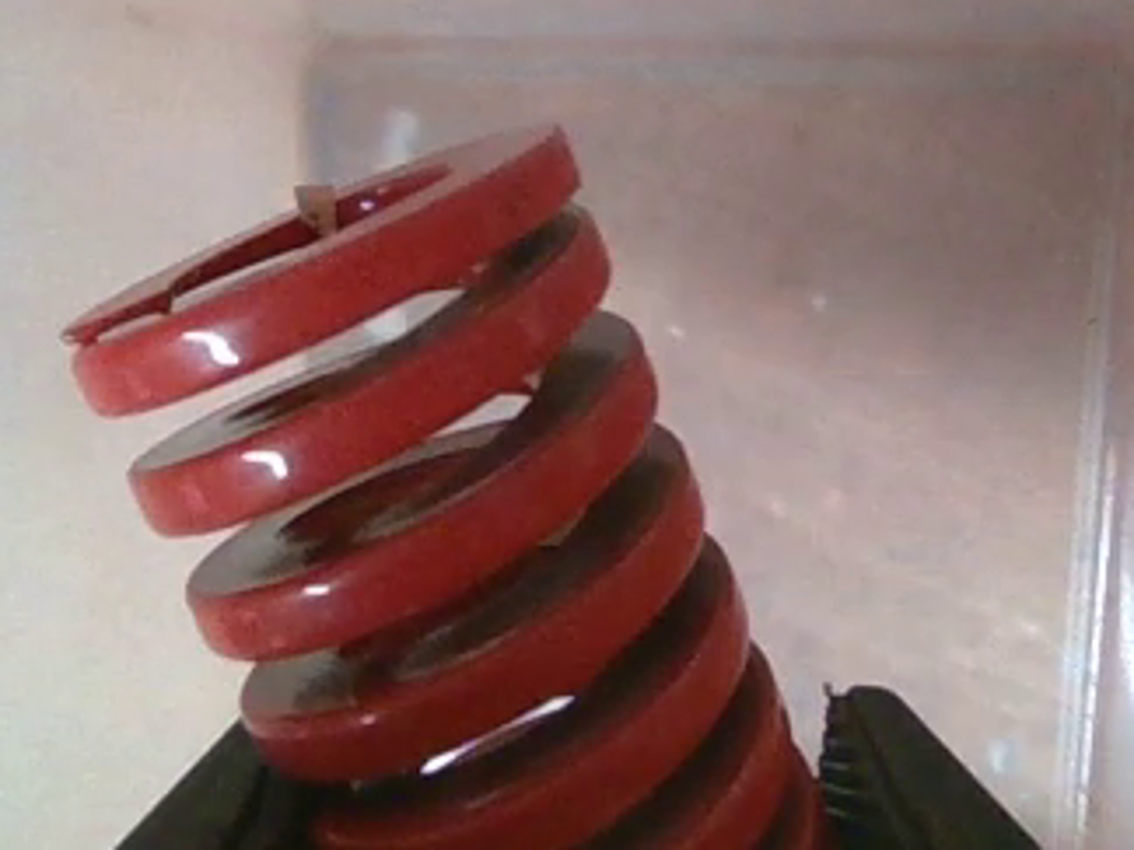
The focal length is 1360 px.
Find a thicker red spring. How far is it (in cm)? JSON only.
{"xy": [484, 620], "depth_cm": 7.4}
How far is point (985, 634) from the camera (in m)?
0.155
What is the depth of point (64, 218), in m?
0.104
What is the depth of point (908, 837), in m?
0.070
